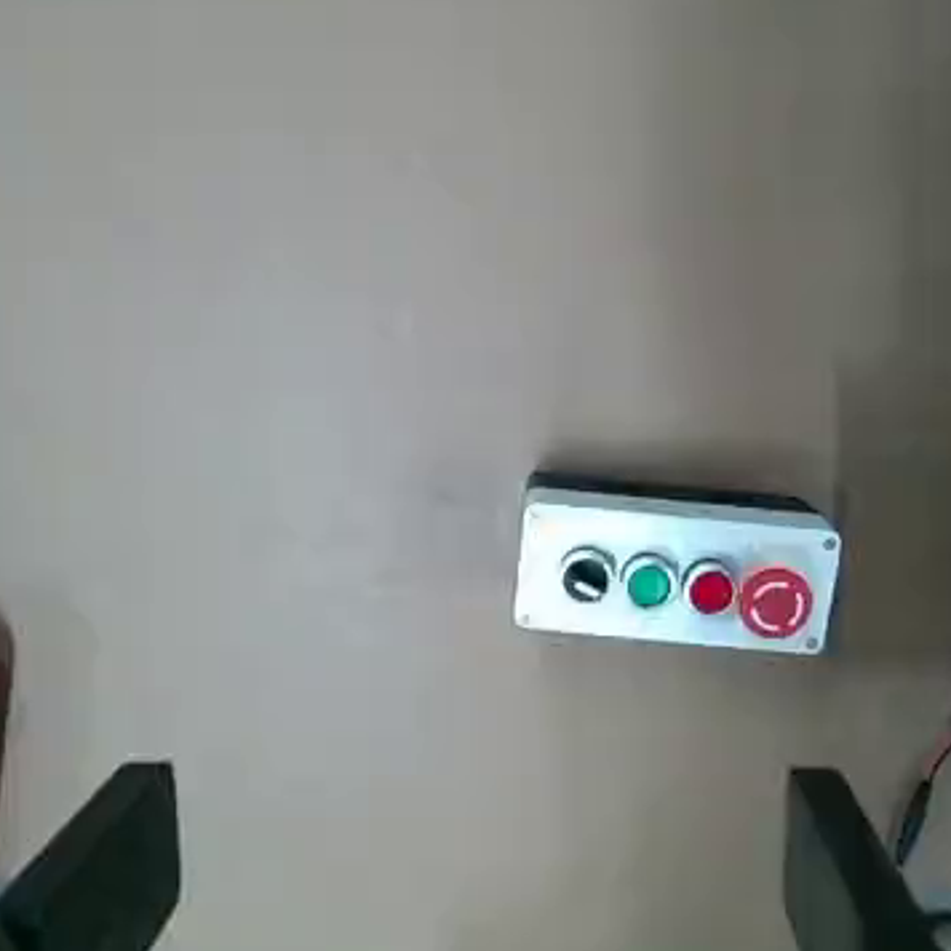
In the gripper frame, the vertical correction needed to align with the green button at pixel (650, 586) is 7.2 centimeters down.
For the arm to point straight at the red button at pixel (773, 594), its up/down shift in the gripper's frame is 7.4 centimeters down.
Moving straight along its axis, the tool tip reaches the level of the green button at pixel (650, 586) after 38.6 centimeters.
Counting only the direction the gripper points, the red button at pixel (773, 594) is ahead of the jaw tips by 38.1 centimeters.
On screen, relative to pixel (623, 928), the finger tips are higher.
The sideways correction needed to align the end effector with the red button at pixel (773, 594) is 12.1 centimeters right.
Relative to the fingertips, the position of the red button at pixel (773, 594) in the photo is higher.
